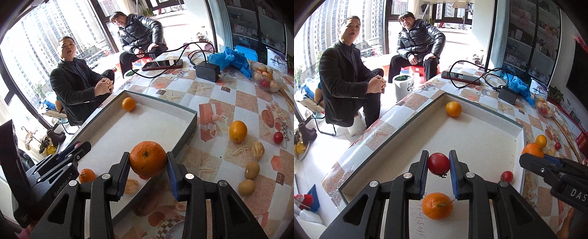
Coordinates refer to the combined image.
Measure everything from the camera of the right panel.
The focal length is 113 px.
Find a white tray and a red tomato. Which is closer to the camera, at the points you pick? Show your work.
White tray: at (477, 132), depth ≈ 22.4 cm
Red tomato: at (439, 163), depth ≈ 10.6 cm
Depths: 10.6 < 22.4
Closer to the camera: red tomato
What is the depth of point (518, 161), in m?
0.16
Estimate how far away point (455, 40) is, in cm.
128.2
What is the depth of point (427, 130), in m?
0.22
